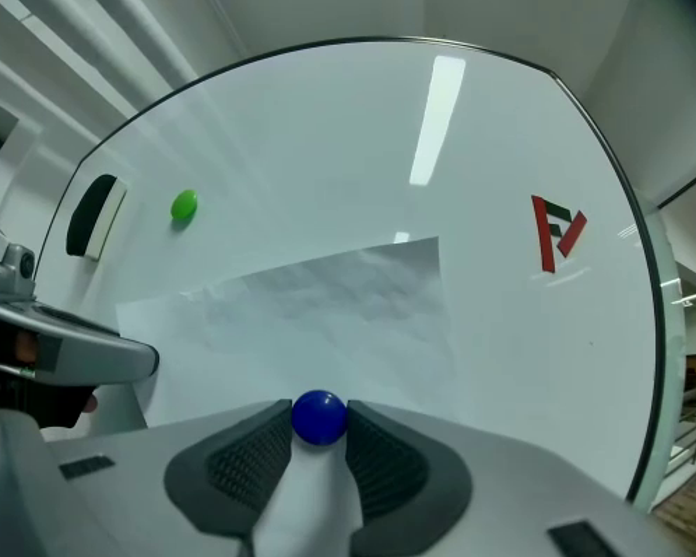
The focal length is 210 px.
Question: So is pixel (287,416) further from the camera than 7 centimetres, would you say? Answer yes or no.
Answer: Yes

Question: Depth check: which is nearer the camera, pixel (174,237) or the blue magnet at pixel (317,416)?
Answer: The blue magnet at pixel (317,416)

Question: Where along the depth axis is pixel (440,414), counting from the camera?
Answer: 9.6 centimetres

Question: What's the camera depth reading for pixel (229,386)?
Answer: 10.7 centimetres

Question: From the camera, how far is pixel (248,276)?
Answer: 12.7 centimetres

